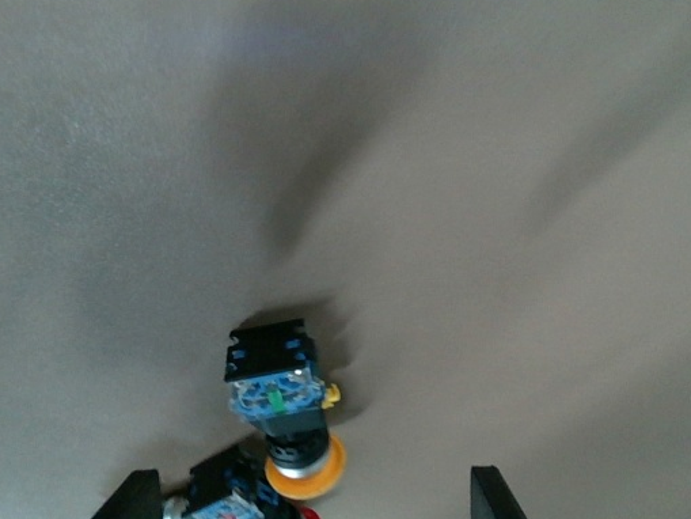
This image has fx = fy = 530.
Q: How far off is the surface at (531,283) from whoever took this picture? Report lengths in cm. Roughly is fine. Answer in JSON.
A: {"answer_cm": 22}
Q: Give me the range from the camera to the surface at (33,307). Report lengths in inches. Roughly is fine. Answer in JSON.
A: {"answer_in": 8}
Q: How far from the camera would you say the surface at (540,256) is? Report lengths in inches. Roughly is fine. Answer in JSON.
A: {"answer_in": 9}
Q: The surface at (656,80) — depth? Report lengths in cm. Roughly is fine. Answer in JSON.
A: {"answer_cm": 18}
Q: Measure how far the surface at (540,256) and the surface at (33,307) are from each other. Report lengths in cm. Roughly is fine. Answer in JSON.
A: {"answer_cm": 20}
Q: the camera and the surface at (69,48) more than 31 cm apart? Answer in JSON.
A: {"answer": false}
